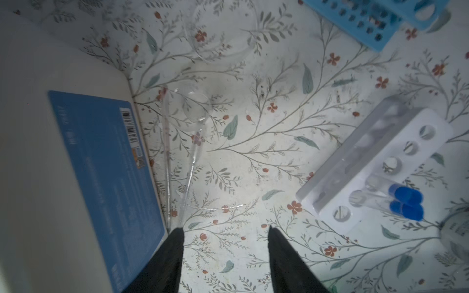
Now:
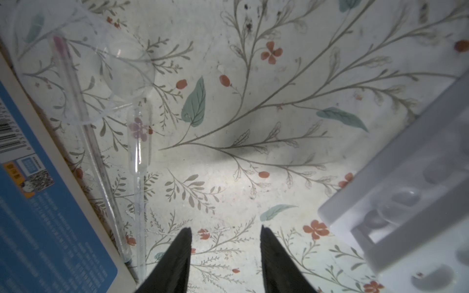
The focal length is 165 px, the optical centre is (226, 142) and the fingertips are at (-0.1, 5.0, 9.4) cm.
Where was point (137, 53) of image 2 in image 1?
[204, 99]
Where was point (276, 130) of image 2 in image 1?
[273, 145]
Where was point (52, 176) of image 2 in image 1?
[144, 161]
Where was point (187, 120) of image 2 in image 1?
[225, 136]
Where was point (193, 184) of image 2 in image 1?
[223, 174]
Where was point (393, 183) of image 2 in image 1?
[331, 176]
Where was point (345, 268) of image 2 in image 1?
[312, 236]
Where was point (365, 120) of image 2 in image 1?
[317, 144]
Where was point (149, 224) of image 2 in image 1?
[189, 201]
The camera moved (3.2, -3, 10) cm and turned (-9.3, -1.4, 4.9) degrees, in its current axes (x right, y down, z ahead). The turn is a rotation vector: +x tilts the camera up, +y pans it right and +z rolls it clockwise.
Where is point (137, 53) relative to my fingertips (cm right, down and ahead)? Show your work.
Same point in image 1: (204, 99)
Lens distortion: small
Without the rotation = (204, 99) rotated by (9.3, 1.4, -4.9) degrees = (202, 71)
Disparity in x = 202 − 137 = 65 px
Pixels from centre = 202 − 226 = -24 px
Depth = (focal length × move right − pixels from centre × move ahead) ÷ disparity = (165 × 3.2 − (-24) × 10) ÷ 65 = (528 − (-240)) ÷ 65 = 768 ÷ 65 = 11.8 cm
Right of the camera ≈ -6.4 cm
Down from the camera ≈ -6.0 cm
From the fingertips = (right, down, depth) − fingertips = (-6.4, -6.0, 11.8) − (-0.1, 5.0, 9.4) = (-6.3, -11.0, 2.4) cm
Between the fingers? no
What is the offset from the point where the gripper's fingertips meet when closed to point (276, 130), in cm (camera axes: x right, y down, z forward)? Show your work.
Same point in image 1: (273, 145)
Lens distortion: small, but non-square pixels can throw off triangulation
Depth by eye ≈ 11.7 cm
Right of the camera = (x − centre x) × depth ÷ focal length = (276 − 226) × 11.7 ÷ 165 = 3.5 cm
Down from the camera = (y − centre y) × depth ÷ focal length = (130 − 142) × 11.7 ÷ 165 = -0.9 cm
From the fingertips = (right, down, depth) − fingertips = (3.5, -0.9, 11.7) − (-0.1, 5.0, 9.4) = (3.6, -5.9, 2.3) cm
Between the fingers? no
